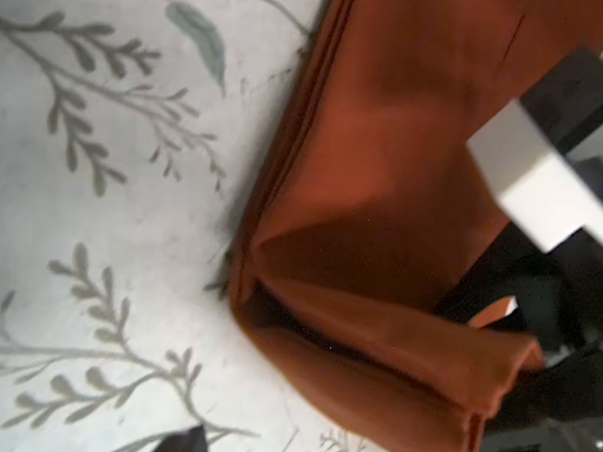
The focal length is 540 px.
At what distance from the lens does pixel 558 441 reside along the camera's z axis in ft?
0.291

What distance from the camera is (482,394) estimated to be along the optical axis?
0.147m

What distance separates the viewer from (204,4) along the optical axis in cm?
14.2

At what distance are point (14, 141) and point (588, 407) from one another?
17.8cm

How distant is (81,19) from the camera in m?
0.121

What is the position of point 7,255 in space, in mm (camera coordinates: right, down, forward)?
(-59, 5, 121)

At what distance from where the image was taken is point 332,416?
0.603 ft

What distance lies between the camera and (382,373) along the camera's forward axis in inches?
6.39

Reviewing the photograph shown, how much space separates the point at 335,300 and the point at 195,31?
0.081 meters

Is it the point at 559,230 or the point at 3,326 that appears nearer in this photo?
the point at 3,326

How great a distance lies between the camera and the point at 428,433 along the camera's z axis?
15.4 cm

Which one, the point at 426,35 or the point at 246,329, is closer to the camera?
the point at 246,329

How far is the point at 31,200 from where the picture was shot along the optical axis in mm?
122

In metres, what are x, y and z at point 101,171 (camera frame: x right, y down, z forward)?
(-0.045, -0.013, 0.131)

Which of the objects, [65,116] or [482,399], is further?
[482,399]

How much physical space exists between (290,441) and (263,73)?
4.60 inches

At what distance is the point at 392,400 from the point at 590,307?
8.7 cm

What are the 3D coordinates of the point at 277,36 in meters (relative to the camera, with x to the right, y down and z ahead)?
(-0.007, -0.055, 0.163)

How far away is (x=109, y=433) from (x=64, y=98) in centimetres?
7.6

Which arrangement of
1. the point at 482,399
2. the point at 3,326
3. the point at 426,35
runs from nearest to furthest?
the point at 3,326, the point at 482,399, the point at 426,35

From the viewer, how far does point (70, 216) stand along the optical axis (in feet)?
0.422

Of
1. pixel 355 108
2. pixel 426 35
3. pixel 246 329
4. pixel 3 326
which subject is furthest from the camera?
pixel 426 35

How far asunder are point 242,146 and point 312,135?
0.081 ft
